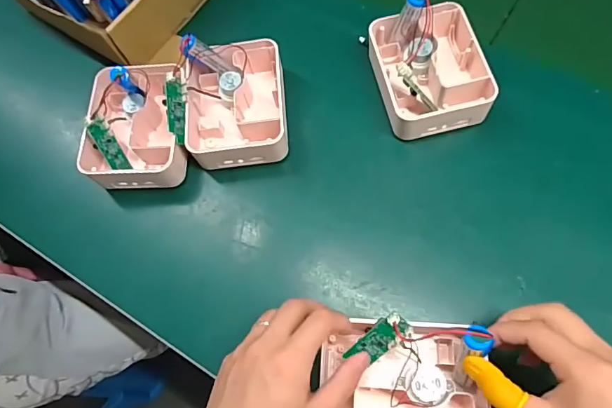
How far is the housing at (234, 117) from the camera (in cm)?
46.0
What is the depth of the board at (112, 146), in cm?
44.7
